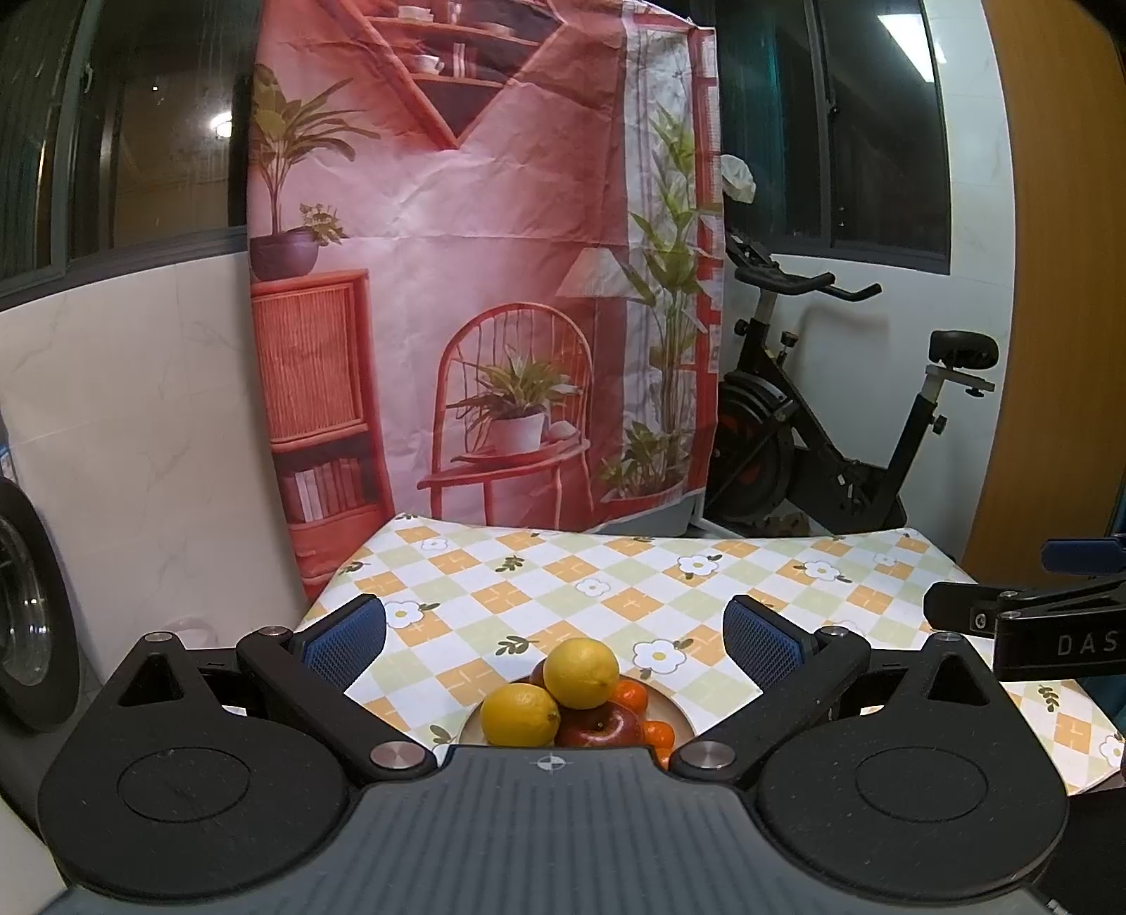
For the big yellow lemon at 580,671, the width is 5.6 centimetres.
Measured from the camera, the farther of the big yellow lemon at 580,671 and the exercise bike is the exercise bike.
Along the camera's viewing axis, the dark red apple at 607,726 is 35.9 centimetres out.
